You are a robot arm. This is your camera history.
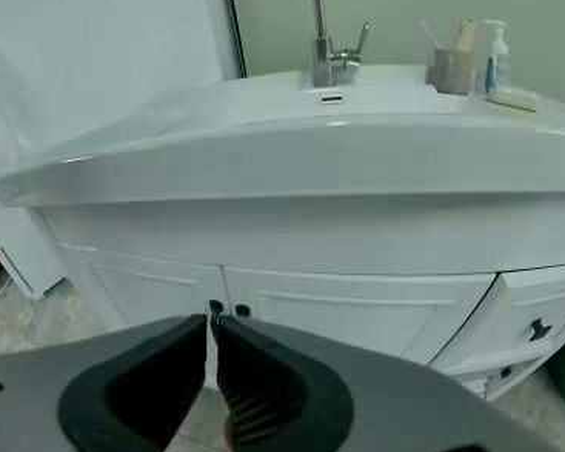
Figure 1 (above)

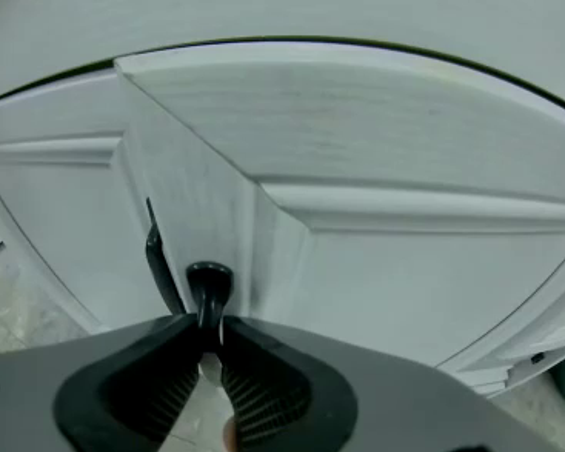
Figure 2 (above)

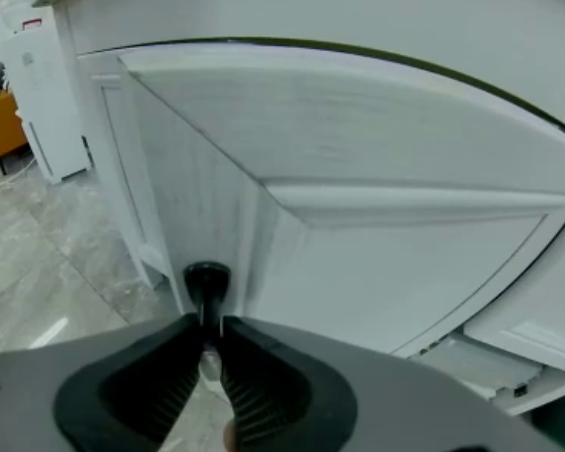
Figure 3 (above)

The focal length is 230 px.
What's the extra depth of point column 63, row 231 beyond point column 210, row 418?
The additional distance from the camera to point column 63, row 231, beyond point column 210, row 418, is 26 centimeters.
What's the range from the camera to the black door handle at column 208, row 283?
The black door handle at column 208, row 283 is at a depth of 10 centimeters.
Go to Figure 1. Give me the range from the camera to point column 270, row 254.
The distance between the lens and point column 270, row 254 is 22 centimeters.
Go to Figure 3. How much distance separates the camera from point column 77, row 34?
The camera is separated from point column 77, row 34 by 17 centimeters.
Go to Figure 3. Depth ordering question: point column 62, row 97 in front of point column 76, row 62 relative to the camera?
No.
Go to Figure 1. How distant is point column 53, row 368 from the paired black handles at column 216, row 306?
The straight-line distance between the paired black handles at column 216, row 306 and point column 53, row 368 is 25 centimeters.
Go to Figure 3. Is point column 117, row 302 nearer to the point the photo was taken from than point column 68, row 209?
Yes.
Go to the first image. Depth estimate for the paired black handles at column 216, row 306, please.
The range from the camera to the paired black handles at column 216, row 306 is 29 centimeters.
